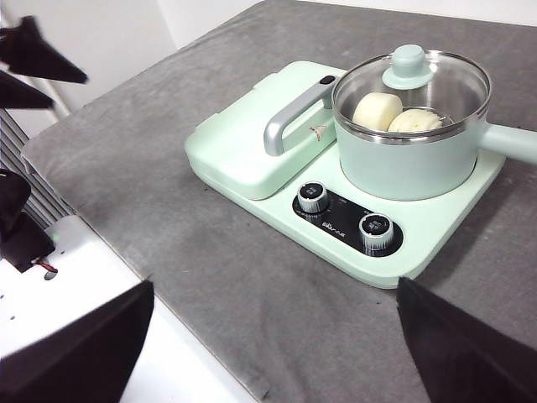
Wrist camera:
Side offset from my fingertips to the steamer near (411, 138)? I'd say 5.0 inches right.
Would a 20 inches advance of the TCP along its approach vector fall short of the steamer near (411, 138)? no
